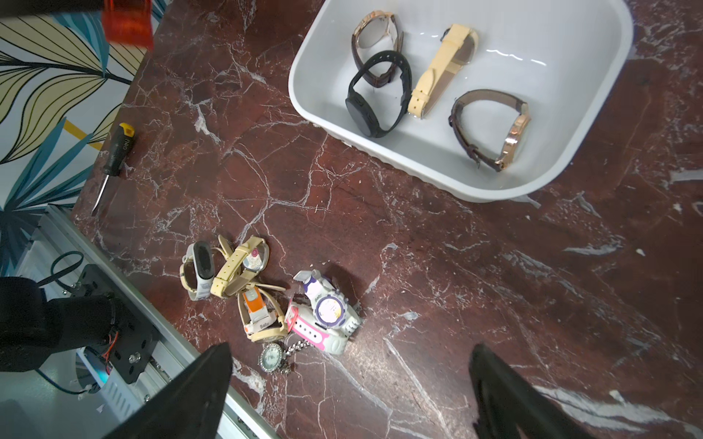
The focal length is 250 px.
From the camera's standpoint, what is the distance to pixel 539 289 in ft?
0.674

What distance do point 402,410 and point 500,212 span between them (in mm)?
190

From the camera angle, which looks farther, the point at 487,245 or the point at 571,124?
the point at 487,245

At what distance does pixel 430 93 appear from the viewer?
0.757ft

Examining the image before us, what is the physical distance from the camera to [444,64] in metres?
0.224

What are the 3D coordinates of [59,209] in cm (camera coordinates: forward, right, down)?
(49.0, -56.8, -1.1)

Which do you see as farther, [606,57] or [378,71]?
[378,71]

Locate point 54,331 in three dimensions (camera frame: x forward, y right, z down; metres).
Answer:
(0.289, -0.340, 0.127)

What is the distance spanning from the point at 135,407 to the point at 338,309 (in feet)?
1.053

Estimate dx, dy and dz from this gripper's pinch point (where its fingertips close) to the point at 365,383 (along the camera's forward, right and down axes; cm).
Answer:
(14.4, 1.9, 10.0)

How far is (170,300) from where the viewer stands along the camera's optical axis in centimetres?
34.1

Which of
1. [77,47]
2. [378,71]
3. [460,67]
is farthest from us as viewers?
[77,47]

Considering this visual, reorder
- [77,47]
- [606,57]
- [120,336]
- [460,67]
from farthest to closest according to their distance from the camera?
[77,47], [120,336], [460,67], [606,57]

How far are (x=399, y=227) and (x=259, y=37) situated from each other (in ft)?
1.107

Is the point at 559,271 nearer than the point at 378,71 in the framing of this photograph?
Yes

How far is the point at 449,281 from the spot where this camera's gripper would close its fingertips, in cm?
16.5

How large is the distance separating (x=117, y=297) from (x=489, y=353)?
0.478 metres

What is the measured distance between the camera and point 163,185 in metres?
0.386

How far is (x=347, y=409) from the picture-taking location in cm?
24.0

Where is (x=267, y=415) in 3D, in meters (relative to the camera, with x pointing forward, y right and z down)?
(0.267, -0.084, 0.201)

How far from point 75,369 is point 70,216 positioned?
9.94 inches

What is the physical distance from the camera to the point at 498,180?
0.225m

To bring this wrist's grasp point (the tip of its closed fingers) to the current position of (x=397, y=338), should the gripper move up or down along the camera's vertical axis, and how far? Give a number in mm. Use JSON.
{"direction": "down", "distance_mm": 58}

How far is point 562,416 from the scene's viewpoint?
6.2cm

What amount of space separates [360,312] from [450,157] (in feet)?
0.558

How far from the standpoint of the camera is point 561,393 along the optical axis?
0.624 ft

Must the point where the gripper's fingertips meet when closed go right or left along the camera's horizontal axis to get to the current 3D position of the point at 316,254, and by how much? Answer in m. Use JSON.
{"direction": "left", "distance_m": 0.033}
